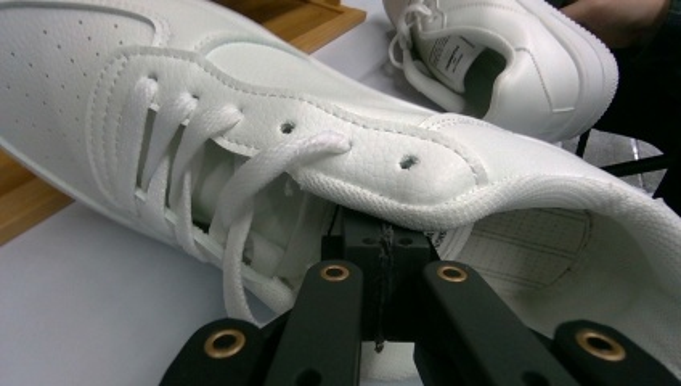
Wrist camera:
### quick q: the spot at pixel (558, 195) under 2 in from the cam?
No

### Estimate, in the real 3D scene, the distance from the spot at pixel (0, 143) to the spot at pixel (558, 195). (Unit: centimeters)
I'd say 19.7 cm.

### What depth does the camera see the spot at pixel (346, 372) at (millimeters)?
I'd estimate 48 mm.

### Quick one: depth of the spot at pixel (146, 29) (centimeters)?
Its depth is about 11.0 cm.

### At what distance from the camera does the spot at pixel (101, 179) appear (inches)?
I'd estimate 5.0 in.

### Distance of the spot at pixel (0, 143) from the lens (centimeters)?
Estimated at 13.7 cm.

